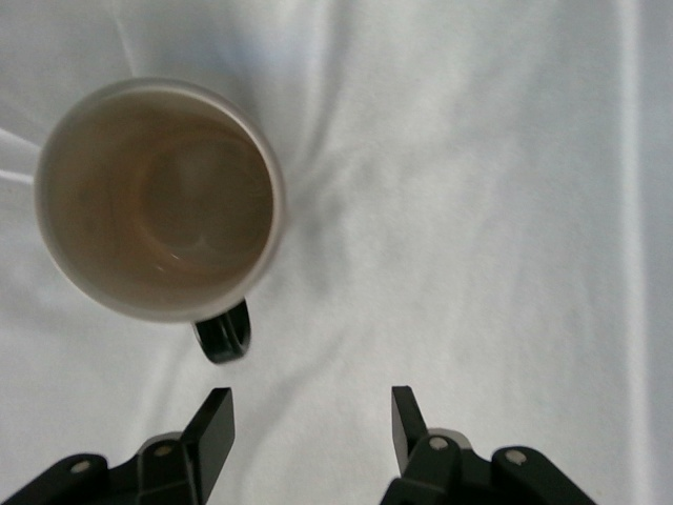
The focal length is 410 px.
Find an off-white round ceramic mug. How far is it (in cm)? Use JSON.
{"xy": [160, 200], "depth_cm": 22.9}
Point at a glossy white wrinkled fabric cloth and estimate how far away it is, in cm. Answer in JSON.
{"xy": [473, 211], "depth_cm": 26.0}
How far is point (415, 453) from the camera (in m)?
0.108
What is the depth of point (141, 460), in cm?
10.7
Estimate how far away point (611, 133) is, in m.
0.264
